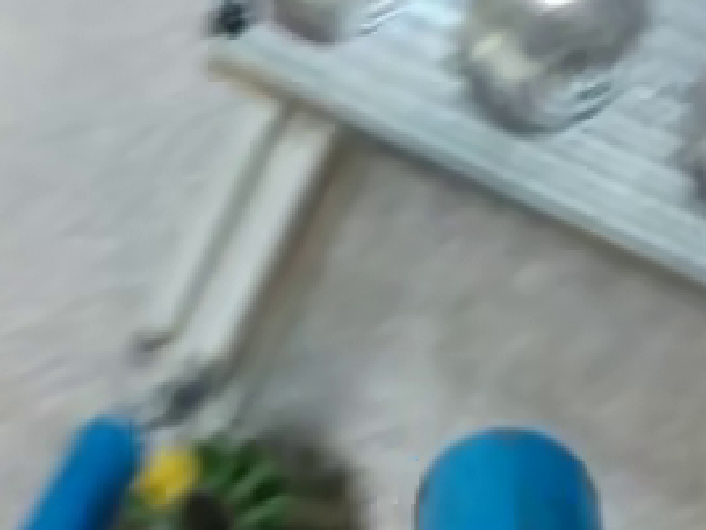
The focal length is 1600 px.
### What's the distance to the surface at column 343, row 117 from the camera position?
I'd say 0.333m.

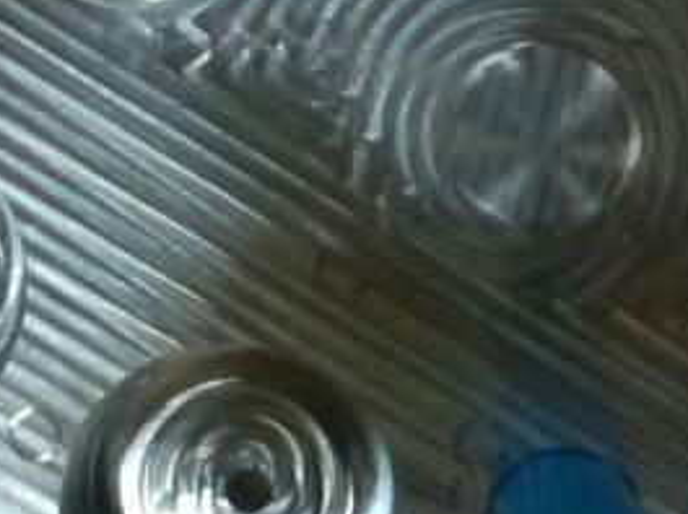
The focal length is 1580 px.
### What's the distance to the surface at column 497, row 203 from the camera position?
I'd say 0.181m.

